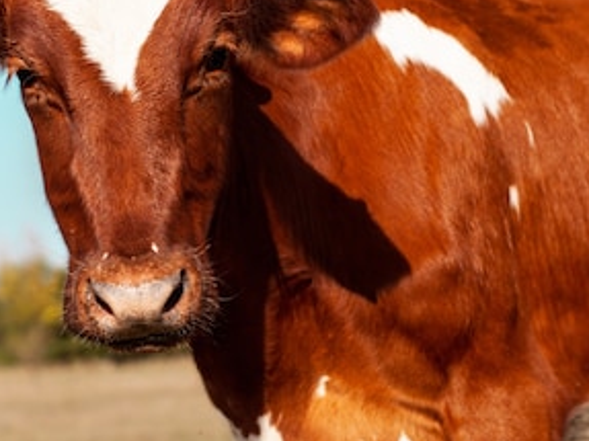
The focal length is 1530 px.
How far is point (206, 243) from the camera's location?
4395 millimetres

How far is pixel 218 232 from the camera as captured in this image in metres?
4.85

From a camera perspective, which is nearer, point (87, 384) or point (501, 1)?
point (501, 1)

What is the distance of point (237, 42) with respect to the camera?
4.51 m

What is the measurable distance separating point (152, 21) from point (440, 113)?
122cm

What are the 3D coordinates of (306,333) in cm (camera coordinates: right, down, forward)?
(4, 37, 502)

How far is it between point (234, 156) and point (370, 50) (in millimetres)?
718

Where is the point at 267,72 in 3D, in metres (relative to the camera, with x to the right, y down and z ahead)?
(-0.09, -0.49, 5.05)

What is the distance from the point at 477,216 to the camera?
16.4ft

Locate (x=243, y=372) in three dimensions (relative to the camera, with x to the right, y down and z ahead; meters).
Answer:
(-0.17, 0.51, 5.14)

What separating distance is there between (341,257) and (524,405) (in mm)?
749

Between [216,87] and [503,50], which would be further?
[503,50]

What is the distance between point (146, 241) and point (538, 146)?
1.90m

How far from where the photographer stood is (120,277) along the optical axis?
400 centimetres

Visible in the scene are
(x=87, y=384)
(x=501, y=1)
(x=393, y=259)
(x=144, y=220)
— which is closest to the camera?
(x=144, y=220)

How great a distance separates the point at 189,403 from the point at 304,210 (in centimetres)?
3108

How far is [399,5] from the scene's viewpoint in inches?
216

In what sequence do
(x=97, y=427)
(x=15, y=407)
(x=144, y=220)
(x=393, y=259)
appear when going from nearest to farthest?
(x=144, y=220), (x=393, y=259), (x=97, y=427), (x=15, y=407)

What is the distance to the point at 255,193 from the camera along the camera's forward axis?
499cm

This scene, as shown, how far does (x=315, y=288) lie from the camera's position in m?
5.01

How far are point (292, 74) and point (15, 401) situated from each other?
37.0m

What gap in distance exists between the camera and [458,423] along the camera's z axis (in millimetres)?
4794

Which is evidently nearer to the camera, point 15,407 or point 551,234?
point 551,234
